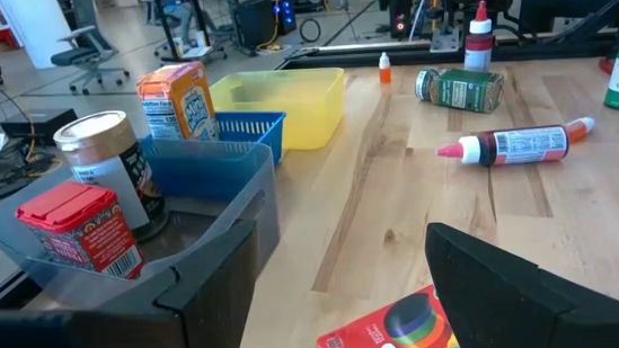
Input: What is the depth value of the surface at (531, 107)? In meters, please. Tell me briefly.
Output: From the lens, the surface at (531, 107) is about 0.486 m away.
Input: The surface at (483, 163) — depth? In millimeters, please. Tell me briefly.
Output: The estimated depth of the surface at (483, 163) from the camera is 385 mm.
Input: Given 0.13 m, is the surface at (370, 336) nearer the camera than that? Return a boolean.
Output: false
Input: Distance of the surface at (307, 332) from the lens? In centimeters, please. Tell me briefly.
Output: From the lens, the surface at (307, 332) is about 26.0 cm away.
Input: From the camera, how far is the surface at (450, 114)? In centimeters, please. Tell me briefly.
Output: From the lens, the surface at (450, 114) is about 50.0 cm away.
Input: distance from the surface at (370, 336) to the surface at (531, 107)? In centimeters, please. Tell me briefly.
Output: The surface at (370, 336) and the surface at (531, 107) sit about 43.1 cm from each other.
